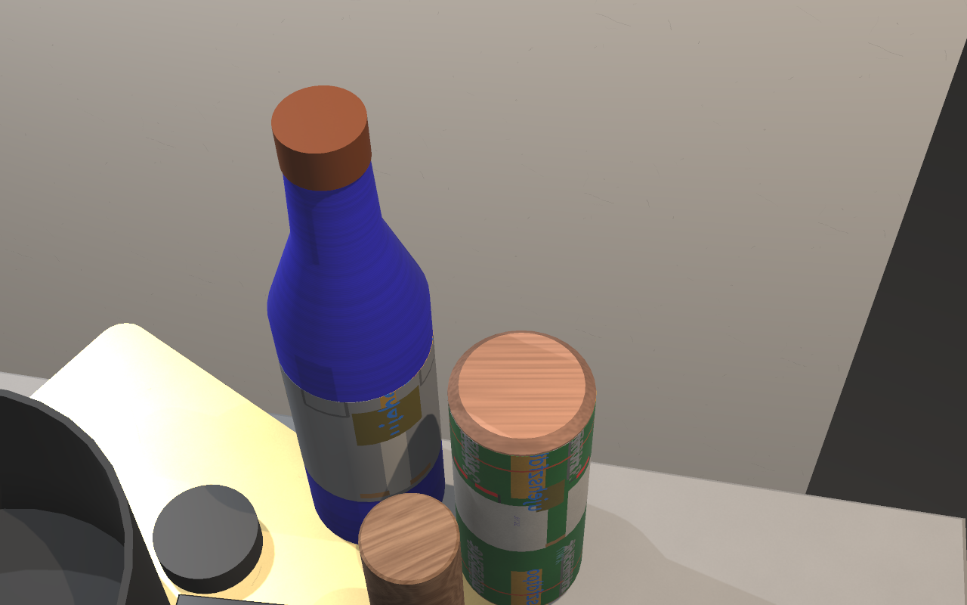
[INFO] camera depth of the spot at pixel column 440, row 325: 110.0 centimetres
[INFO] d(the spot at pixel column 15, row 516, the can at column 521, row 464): 25.7 centimetres
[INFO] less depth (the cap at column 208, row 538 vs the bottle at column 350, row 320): The bottle
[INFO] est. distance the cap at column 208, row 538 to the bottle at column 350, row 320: 16.0 centimetres
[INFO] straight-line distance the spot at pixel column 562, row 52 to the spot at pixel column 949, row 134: 95.8 centimetres
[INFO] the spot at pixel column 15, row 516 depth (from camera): 58.9 centimetres
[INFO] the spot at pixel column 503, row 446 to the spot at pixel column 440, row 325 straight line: 64.4 centimetres
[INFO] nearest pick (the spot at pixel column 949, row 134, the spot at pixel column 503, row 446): The spot at pixel column 503, row 446
